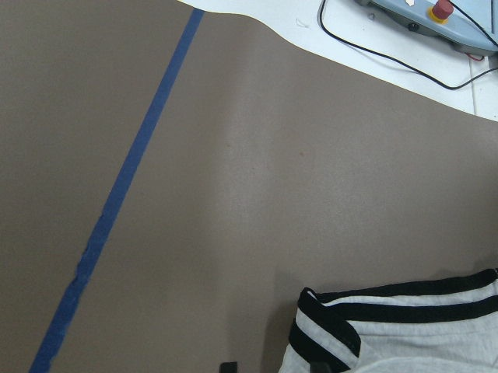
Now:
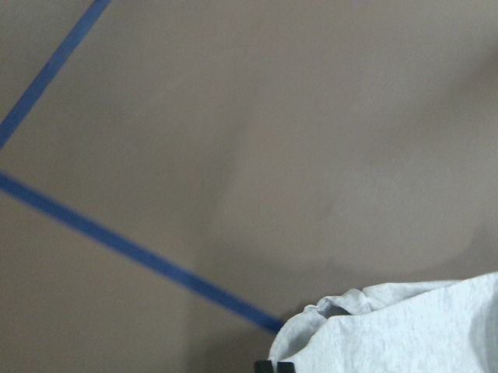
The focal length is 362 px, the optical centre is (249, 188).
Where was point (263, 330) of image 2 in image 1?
out of view
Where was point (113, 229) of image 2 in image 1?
out of view
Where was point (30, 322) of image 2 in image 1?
out of view
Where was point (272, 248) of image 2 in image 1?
out of view
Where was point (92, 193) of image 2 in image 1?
out of view
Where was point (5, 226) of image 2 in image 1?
out of view
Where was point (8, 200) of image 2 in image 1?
out of view
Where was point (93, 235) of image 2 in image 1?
out of view
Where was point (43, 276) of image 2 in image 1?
out of view
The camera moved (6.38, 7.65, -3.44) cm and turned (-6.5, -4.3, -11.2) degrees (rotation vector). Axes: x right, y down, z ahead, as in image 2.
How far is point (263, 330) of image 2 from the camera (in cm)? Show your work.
In image 1: out of view, so can't triangulate
Estimated depth ≈ 26.3 cm
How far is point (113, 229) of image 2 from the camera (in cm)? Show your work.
In image 1: out of view, so can't triangulate
Estimated depth ≈ 25.6 cm
